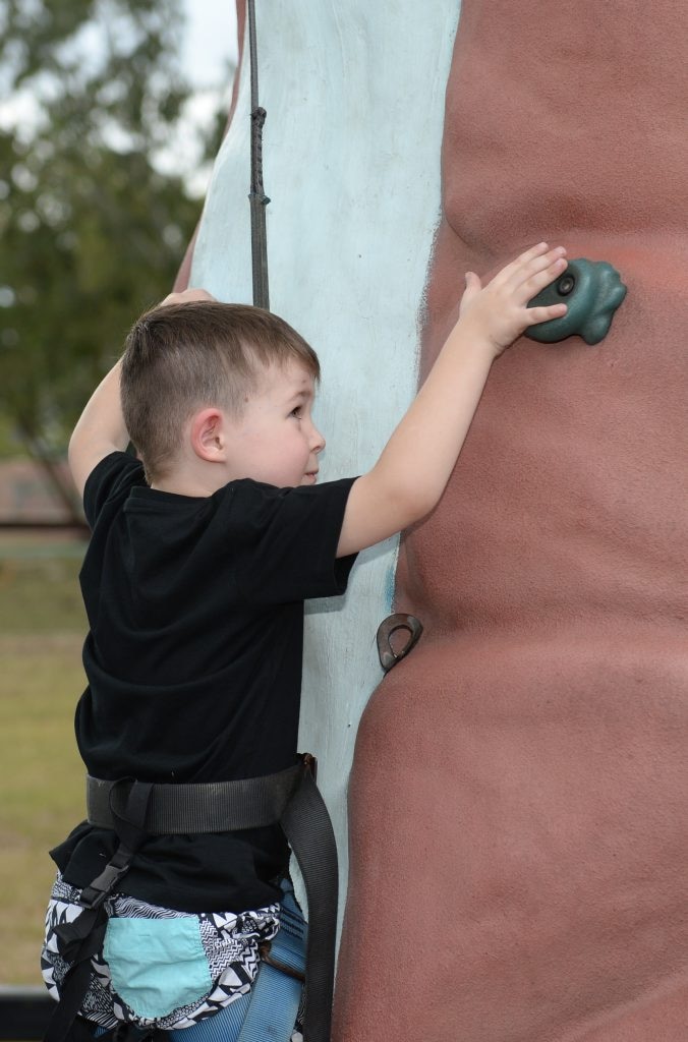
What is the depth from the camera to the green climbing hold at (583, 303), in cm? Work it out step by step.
Opposite edges: (530, 302), (622, 302)
True size across the view ≈ 8.4 cm
Apparent size = 622 - 530 = 92 px
Focal length ≈ 3440 px
Distance = focal length · true size / apparent size = 3440 · 8.4 / 92 = 314.1 cm
